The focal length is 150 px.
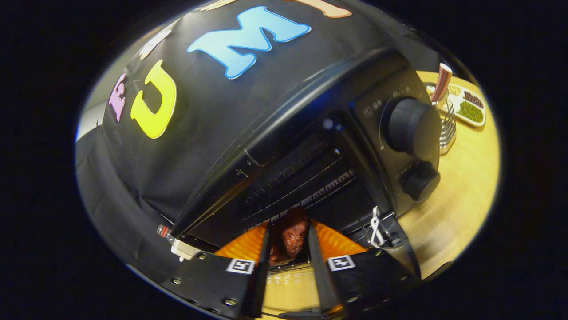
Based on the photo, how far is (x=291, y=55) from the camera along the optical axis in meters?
0.301

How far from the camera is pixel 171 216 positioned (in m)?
0.490

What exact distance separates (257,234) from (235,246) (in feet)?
0.095

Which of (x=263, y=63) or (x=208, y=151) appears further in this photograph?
(x=208, y=151)

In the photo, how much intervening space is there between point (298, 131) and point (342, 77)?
0.114ft

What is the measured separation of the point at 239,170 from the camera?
7.2cm

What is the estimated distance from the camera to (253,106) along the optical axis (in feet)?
1.262

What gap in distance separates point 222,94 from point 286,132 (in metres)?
0.415

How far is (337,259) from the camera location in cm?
6.3

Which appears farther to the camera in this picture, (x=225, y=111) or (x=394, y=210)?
(x=225, y=111)

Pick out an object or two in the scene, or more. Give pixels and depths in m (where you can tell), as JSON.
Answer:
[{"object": "open electric oven", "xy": [310, 178]}, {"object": "meat", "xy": [290, 236], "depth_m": 0.117}]

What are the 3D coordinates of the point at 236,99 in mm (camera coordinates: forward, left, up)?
(371, 148, 215)

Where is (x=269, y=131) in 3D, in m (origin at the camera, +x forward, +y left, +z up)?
(0.062, 0.007, 0.016)

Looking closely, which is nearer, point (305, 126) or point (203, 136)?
point (305, 126)

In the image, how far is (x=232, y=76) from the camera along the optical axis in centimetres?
33.3

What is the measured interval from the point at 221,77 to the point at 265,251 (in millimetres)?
475

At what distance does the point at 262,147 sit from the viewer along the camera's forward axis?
0.066 m

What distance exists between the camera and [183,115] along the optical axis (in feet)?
1.203
